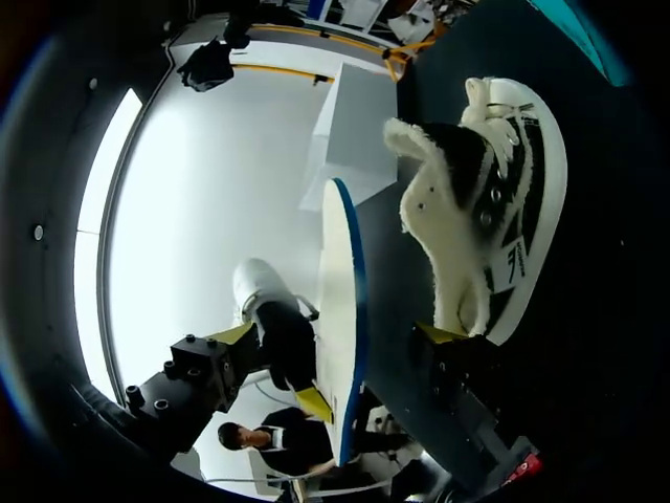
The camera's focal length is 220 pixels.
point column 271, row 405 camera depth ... 1.49 m.
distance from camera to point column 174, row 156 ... 1.29 m.
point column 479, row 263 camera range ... 0.11 m.
